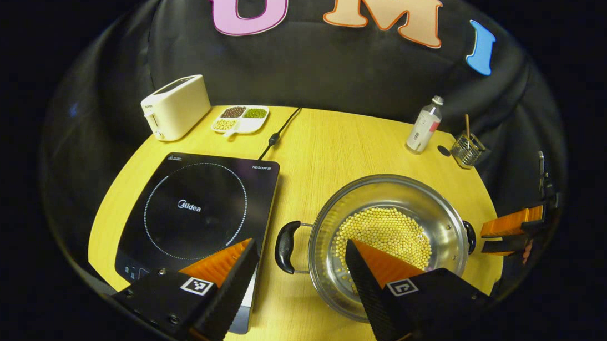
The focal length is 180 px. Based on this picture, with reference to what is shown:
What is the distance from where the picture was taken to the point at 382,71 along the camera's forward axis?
1.311 ft

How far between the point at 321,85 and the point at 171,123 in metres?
0.454

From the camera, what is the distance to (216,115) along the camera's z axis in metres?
0.526

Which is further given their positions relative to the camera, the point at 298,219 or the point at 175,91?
the point at 175,91

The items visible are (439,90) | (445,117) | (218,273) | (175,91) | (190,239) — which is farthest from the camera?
(445,117)

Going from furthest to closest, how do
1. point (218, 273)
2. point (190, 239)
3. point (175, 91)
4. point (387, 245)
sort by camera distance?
point (175, 91)
point (387, 245)
point (190, 239)
point (218, 273)

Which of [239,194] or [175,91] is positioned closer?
[239,194]

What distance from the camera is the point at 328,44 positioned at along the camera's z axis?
0.361m

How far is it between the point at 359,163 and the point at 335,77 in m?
0.300

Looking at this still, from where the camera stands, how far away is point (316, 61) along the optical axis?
413 mm

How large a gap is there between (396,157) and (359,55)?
33.2cm

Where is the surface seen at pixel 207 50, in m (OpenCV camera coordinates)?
(-0.315, -0.448, 0.388)

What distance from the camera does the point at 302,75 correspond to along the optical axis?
1.500 ft

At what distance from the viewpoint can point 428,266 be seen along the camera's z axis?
197 millimetres

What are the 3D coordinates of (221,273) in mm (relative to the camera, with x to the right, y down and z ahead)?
(-53, 75, 87)

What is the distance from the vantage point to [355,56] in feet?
1.243

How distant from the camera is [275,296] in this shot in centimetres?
19.0

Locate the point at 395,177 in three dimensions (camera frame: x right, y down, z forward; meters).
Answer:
(0.146, 0.013, 0.254)

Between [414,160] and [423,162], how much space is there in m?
0.030

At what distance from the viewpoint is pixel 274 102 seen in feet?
1.797

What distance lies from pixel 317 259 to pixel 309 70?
51.8cm

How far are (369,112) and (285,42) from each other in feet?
1.199

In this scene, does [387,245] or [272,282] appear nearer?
[272,282]
